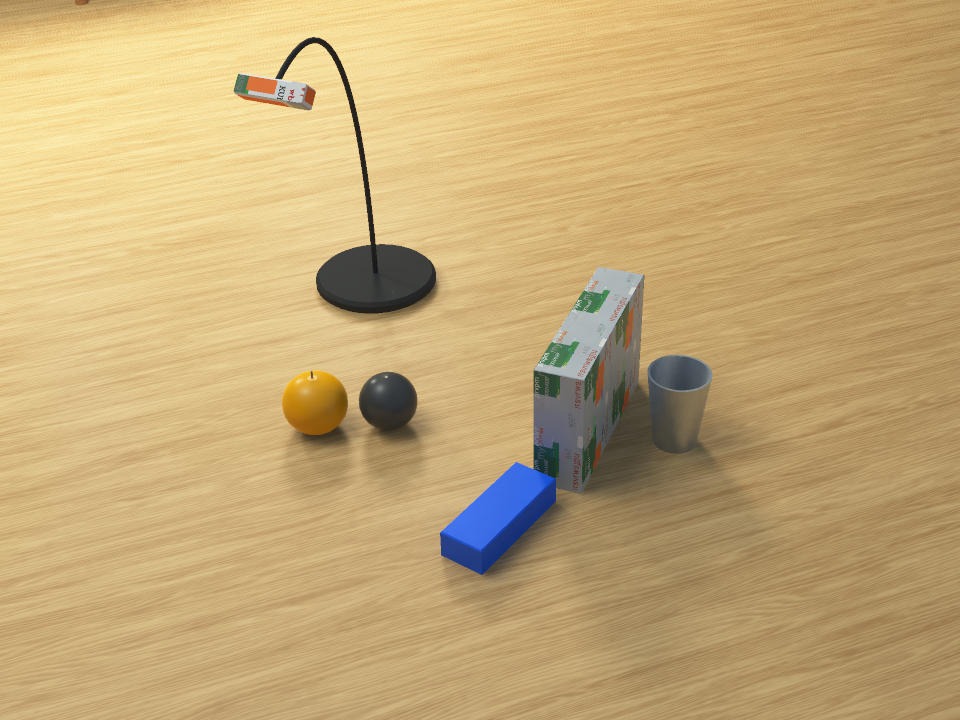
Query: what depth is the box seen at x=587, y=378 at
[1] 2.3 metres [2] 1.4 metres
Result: 2
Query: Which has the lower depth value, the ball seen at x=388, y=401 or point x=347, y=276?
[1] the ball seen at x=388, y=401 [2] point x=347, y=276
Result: 1
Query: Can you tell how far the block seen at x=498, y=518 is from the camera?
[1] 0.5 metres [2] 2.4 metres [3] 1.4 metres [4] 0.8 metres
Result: 3
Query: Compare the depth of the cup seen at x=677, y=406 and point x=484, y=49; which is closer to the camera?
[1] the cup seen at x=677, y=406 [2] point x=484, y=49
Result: 1
